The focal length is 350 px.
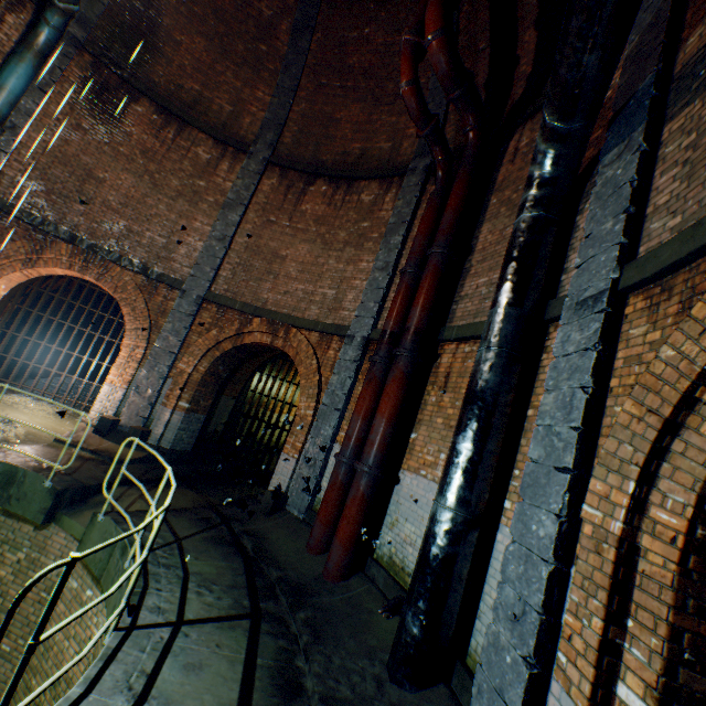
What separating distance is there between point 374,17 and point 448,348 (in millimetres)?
11060

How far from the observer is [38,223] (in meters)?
9.21

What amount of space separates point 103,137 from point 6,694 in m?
12.4

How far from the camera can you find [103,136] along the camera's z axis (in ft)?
32.8

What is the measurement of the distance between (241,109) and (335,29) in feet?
12.7

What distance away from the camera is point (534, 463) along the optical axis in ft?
11.7

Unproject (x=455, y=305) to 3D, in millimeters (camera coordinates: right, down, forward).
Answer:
(1983, -932, 6859)

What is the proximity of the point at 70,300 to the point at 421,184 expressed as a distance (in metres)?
11.9

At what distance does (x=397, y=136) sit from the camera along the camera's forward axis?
10.6m

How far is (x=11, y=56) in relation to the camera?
8414 mm

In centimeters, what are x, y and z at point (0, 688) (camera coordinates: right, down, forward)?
(-567, 540, 568)

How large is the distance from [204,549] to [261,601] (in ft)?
4.72

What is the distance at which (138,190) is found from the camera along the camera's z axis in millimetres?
10445

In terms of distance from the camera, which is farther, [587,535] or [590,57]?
[590,57]

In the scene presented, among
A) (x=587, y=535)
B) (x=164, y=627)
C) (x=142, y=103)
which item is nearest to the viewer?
(x=587, y=535)

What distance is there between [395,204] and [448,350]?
497 cm

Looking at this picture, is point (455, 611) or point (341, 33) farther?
point (341, 33)

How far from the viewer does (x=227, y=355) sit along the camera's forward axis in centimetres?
1041

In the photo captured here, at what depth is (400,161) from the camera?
10.2 metres

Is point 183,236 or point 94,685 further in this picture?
point 183,236

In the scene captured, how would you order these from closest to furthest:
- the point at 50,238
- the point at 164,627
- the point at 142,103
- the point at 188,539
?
1. the point at 164,627
2. the point at 188,539
3. the point at 50,238
4. the point at 142,103

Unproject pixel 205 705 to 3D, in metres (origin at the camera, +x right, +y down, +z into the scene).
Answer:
(-1.25, 2.98, 2.98)

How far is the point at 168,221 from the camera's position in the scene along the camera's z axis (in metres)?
10.7
